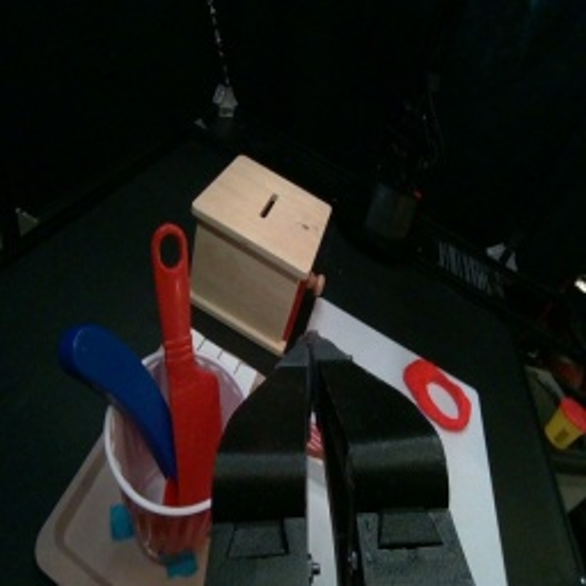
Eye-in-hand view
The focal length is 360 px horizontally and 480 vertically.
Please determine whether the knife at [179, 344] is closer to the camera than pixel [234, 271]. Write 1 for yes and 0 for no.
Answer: 1
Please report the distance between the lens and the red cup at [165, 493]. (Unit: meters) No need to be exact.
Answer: The red cup at [165, 493] sits about 0.27 meters away.
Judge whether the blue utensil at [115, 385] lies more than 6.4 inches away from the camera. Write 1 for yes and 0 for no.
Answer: 1
